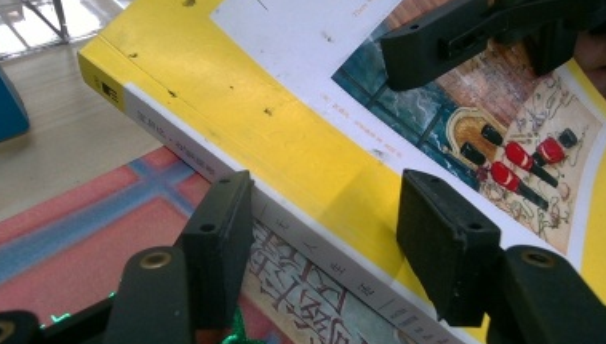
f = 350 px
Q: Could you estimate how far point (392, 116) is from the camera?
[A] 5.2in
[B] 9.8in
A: [A] 5.2in
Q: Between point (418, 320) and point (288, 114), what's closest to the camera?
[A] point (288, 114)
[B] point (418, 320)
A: [B] point (418, 320)
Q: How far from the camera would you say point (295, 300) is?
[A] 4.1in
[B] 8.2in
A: [A] 4.1in
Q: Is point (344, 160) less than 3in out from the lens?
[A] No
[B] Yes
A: [A] No
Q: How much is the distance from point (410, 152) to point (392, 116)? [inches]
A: 0.6in
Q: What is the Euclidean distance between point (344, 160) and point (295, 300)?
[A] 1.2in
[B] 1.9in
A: [B] 1.9in
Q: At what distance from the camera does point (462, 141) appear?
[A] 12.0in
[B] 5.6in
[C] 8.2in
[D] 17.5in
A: [B] 5.6in
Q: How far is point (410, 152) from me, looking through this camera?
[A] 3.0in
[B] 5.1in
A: [B] 5.1in
